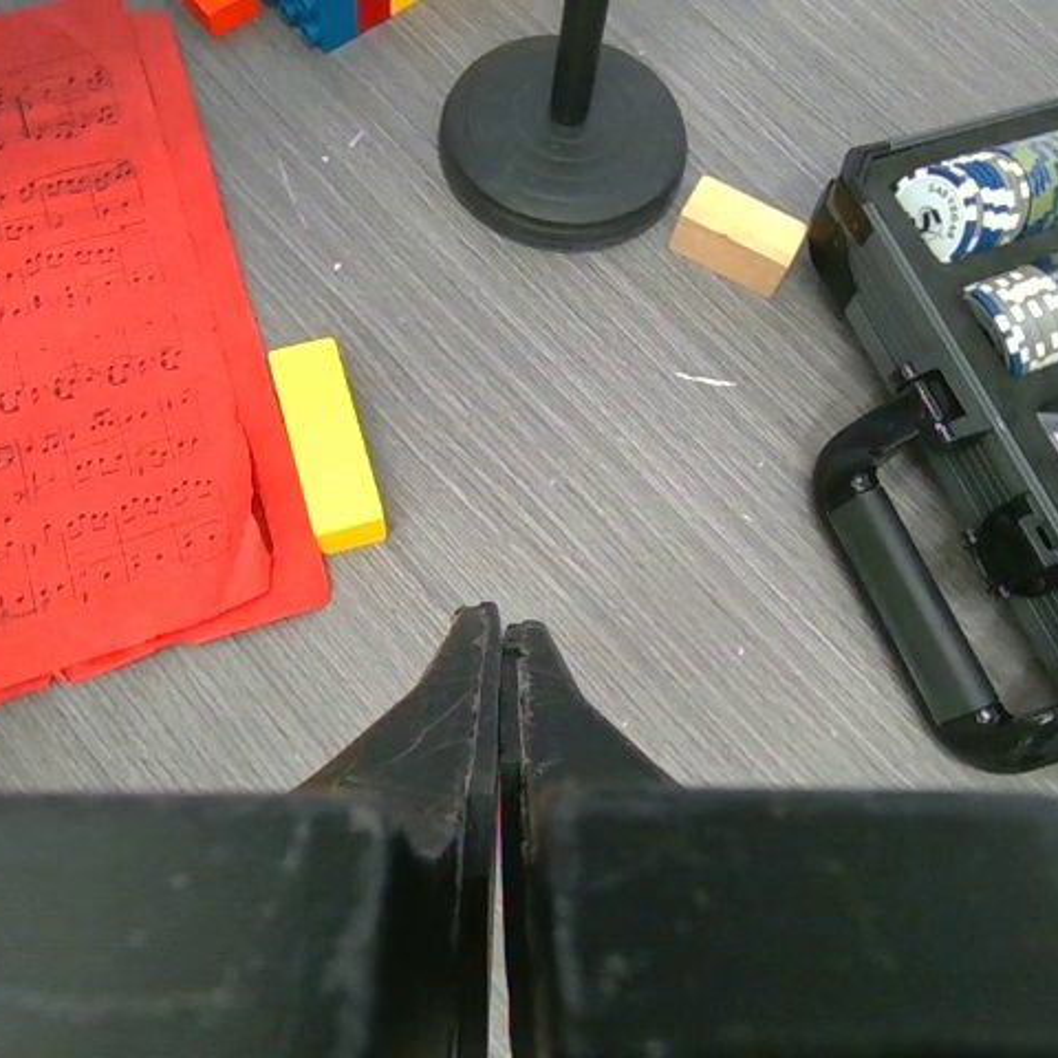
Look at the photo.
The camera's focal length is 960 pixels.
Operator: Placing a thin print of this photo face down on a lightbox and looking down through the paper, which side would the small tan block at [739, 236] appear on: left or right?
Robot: Left
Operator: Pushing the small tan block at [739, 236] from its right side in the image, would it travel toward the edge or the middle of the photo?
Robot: The middle
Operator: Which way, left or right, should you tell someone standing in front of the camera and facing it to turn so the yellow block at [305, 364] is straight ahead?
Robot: Right
